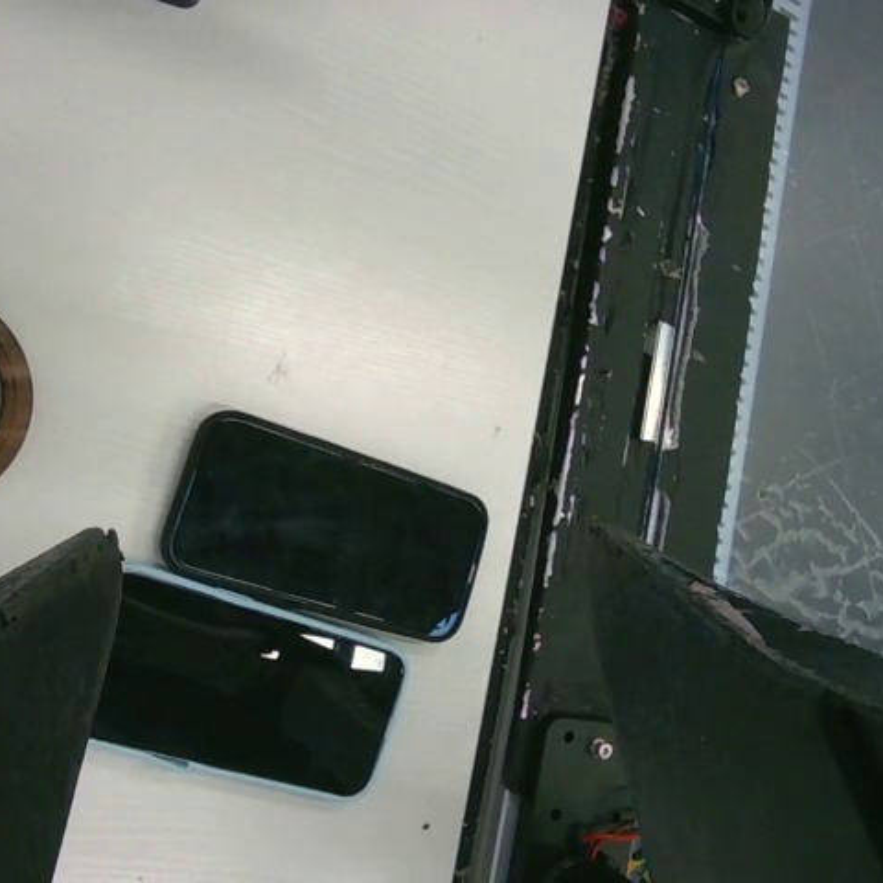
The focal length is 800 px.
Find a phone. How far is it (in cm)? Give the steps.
Location: (306, 525)
Opposite edges: (302, 608), (354, 452)
Size in pixels = sqrt((354 - 302)^2 + (608 - 452)^2) = 164 px
True size ≈ 7.4 cm
Depth = focal length * true size / size in pixels = 800 * 7.4 / 164 = 36.1 cm
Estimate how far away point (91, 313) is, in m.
0.336
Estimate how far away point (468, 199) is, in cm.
40.8
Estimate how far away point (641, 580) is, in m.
0.118
